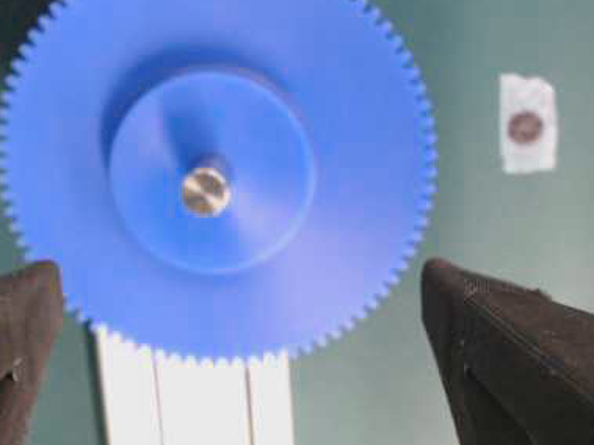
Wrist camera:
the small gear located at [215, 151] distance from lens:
22 cm
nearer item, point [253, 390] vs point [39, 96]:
point [39, 96]
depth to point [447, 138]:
34 cm
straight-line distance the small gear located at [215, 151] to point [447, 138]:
13 cm
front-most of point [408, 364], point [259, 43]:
point [259, 43]
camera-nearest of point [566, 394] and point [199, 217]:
point [566, 394]
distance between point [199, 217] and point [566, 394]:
13 cm
